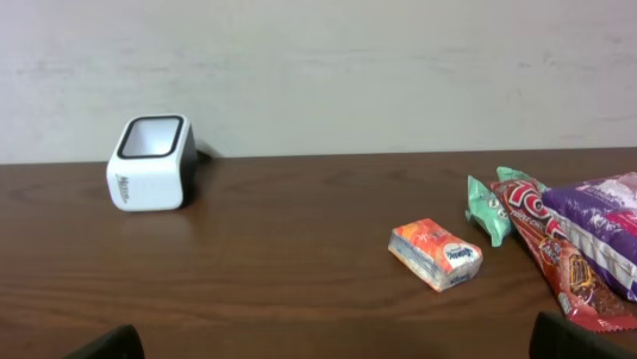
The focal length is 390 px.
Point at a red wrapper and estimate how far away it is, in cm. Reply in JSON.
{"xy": [594, 309], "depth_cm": 30.8}
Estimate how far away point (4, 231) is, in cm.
45.4
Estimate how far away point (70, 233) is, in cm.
44.7
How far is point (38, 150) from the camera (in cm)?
61.7
